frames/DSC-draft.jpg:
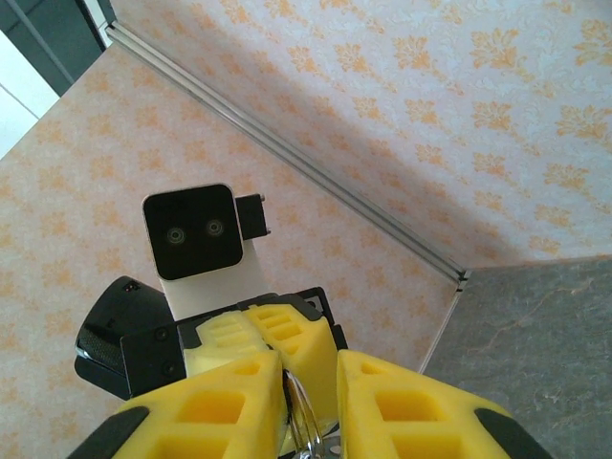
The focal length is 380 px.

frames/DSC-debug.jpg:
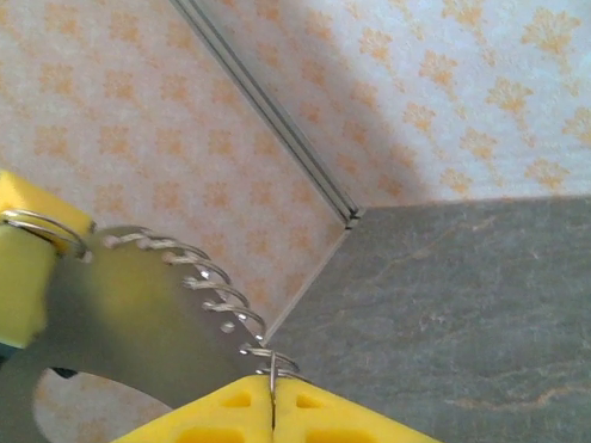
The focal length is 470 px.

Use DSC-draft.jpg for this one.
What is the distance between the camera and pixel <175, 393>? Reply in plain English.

About 6.8 centimetres from the camera.

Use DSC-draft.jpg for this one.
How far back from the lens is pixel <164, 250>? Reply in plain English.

It's 17.4 centimetres away.

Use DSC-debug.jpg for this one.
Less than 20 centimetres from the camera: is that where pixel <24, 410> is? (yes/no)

Yes

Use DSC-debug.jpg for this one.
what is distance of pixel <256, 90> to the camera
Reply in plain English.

Depth: 86.4 centimetres.

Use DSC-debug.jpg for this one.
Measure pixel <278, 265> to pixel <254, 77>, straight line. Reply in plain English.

Estimated: 36.0 centimetres.

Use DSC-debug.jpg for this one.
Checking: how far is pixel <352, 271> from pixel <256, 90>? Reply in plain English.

37.6 centimetres or so.

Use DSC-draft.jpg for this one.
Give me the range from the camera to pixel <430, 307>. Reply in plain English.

88.1 centimetres.

